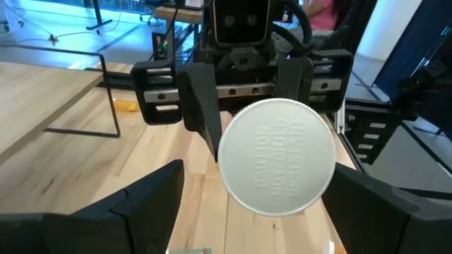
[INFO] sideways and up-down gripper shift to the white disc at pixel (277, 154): 0.3 inches right, 0.7 inches up
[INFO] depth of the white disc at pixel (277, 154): 3.3 inches
